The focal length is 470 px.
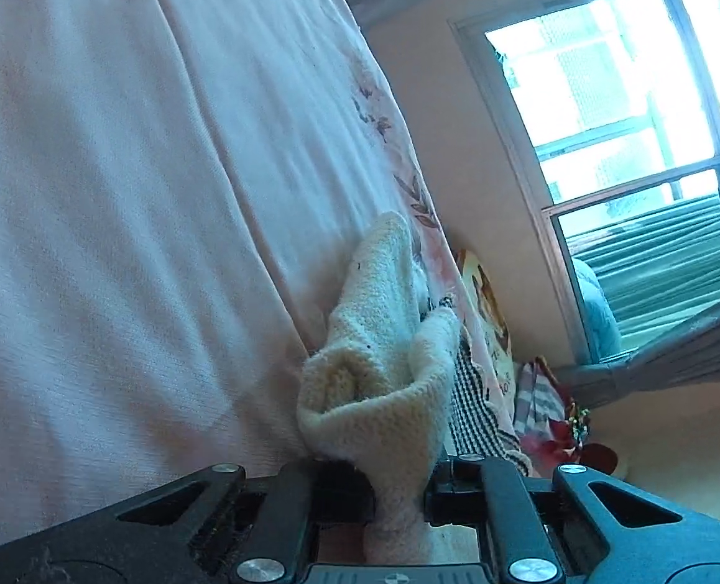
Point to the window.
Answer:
[646, 143]

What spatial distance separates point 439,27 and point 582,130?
74.9 centimetres

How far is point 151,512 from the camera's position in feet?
0.24

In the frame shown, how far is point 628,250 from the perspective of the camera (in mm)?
1945

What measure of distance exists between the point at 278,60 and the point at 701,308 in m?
2.44

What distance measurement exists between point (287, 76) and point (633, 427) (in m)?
2.39

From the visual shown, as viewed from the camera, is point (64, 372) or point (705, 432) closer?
point (64, 372)

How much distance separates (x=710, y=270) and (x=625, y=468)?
3.509 feet

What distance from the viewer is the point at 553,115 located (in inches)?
70.21

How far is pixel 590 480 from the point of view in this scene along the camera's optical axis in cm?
8.2

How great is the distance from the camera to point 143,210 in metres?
0.10

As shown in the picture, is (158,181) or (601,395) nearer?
(158,181)

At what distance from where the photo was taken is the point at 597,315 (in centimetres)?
220.4

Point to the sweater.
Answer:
(372, 392)

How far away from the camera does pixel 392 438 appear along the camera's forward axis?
0.10 metres

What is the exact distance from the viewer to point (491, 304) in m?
1.72

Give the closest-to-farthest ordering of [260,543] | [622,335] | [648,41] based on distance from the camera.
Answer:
1. [260,543]
2. [648,41]
3. [622,335]

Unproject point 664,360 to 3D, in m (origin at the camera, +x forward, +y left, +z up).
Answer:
(1.770, -1.381, -0.293)

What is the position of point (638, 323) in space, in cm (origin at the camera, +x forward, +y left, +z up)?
(205.6, -141.0, -14.0)
